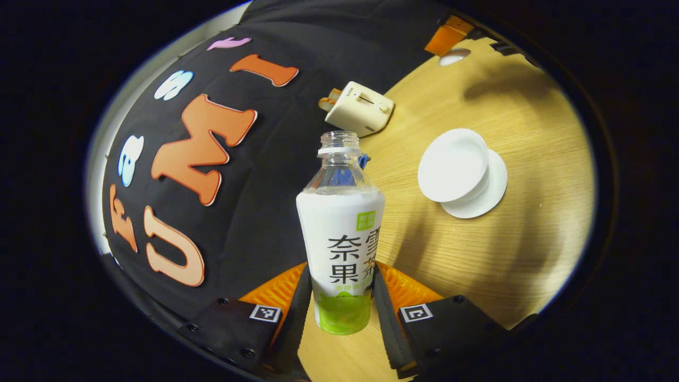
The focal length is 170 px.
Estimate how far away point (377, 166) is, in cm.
35.7
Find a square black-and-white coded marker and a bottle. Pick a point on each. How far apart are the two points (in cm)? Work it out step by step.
Square black-and-white coded marker: at (265, 313), depth ≈ 5.9 cm
Bottle: at (339, 233), depth ≈ 9.1 cm
Offset in the image plane ≈ 5.9 cm
Depth offset = 9.1 − 5.9 = 3.2 cm
Distance = √(offset in the image plane² + depth offset²) = √(5.9² + 3.2²) = 6.7 cm
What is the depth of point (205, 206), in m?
0.39
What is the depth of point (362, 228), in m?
0.09
